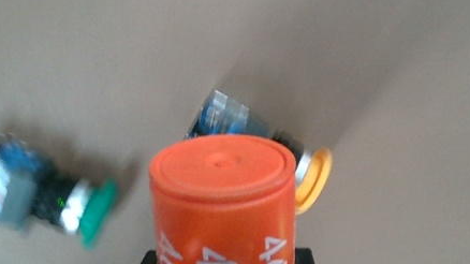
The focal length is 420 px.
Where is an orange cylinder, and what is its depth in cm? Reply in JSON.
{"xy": [222, 187], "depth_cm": 11.2}
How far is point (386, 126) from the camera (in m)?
0.261
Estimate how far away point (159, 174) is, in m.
0.119
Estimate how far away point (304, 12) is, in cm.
23.7
